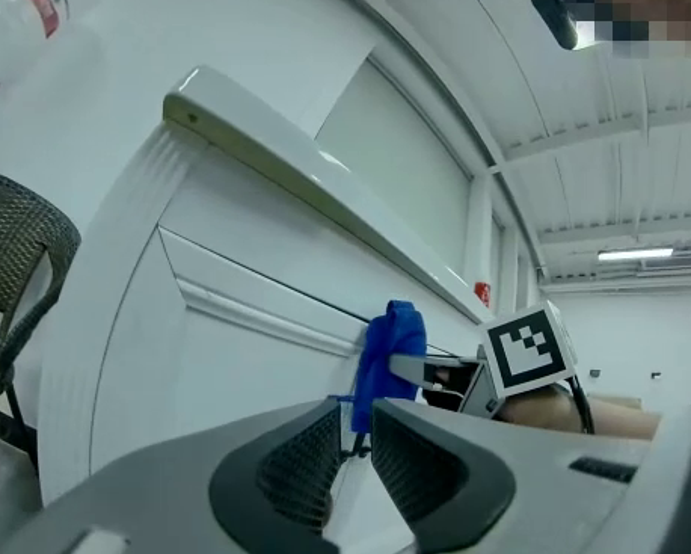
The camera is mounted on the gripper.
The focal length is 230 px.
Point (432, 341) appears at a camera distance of 38.5 centimetres.
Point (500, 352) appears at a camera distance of 15.9 centimetres.
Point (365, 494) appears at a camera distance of 27.5 centimetres.
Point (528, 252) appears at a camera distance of 292.6 centimetres.
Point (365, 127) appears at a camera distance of 128.9 centimetres.
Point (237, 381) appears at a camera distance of 19.4 centimetres.
